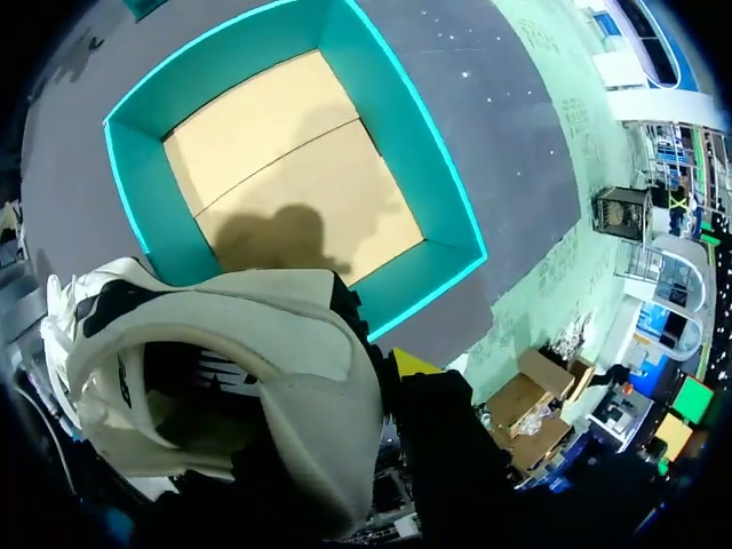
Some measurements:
Question: The point at [355, 225] is further than the point at [170, 230] by how much? Reply in plain English.
Answer: The extra depth of the point at [355, 225] over the point at [170, 230] is 0.129 m.

Question: For the point at [532, 406] and the point at [548, 162], whose distance to the camera is larger? Reply in plain English.
Answer: Of the point at [532, 406] and the point at [548, 162], the camera is farther from the point at [532, 406].

Question: I'd like the distance from the camera to the point at [206, 164]. Reply in plain English.
Answer: The camera is separated from the point at [206, 164] by 0.258 m.

Question: i need the depth for the point at [390, 101]
Reply in plain English.
Answer: In this image, the depth of the point at [390, 101] is roughly 0.222 m.

